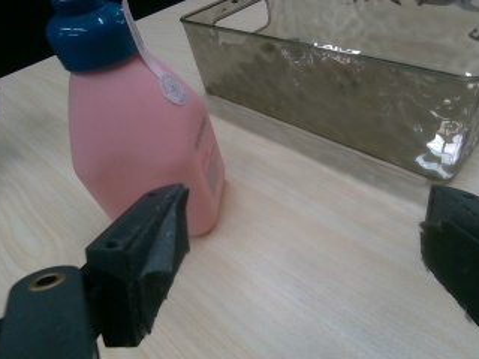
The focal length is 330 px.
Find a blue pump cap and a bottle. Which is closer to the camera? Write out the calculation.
Blue pump cap: pixel (89, 36), depth ≈ 13.6 cm
Bottle: pixel (144, 145), depth ≈ 15.9 cm
Comparison: 13.6 < 15.9
Closer: blue pump cap
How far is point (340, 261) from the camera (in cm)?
18.7
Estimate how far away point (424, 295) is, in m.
0.17
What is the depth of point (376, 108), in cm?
20.9
